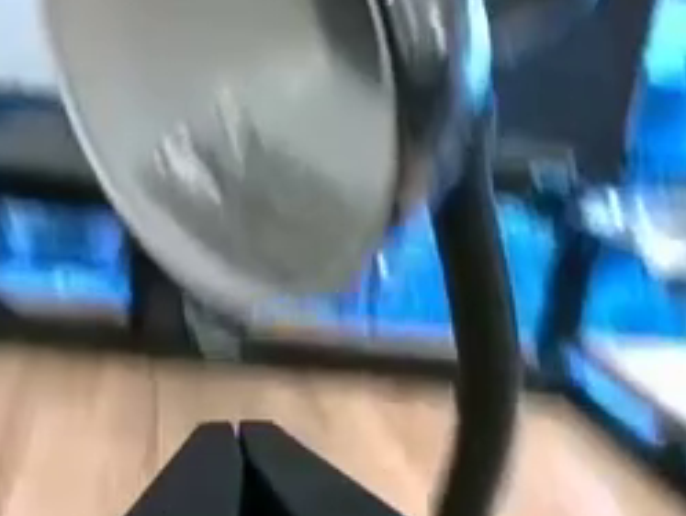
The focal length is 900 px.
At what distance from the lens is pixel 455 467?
1.097ft

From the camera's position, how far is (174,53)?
244 mm

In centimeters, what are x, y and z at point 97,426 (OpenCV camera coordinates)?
(-17.2, 11.8, 60.3)

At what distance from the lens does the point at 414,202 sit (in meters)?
0.191

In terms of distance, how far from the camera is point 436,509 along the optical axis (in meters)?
0.342

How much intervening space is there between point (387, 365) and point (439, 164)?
64.3 cm

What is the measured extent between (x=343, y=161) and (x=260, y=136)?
0.033 meters

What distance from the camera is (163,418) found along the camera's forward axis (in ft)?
2.087

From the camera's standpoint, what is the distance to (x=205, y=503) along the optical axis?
3.07 inches

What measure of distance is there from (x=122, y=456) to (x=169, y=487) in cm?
50.9

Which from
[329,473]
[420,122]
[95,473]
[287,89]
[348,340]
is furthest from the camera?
[348,340]

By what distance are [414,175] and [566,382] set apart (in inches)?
27.81

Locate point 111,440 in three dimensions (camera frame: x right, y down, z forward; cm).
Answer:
(-15.6, 12.3, 58.2)

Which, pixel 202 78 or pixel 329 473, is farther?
pixel 202 78

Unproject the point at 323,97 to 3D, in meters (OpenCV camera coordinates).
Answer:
(-0.006, -0.040, 0.227)

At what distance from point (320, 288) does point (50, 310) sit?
2.009 ft

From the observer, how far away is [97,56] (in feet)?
0.809

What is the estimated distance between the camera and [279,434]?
0.100 meters

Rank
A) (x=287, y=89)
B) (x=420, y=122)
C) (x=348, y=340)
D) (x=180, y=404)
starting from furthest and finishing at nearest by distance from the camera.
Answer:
(x=348, y=340), (x=180, y=404), (x=287, y=89), (x=420, y=122)

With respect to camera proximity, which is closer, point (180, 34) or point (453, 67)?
point (453, 67)

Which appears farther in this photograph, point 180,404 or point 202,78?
point 180,404

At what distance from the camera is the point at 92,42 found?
245 millimetres

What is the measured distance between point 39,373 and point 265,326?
239 mm
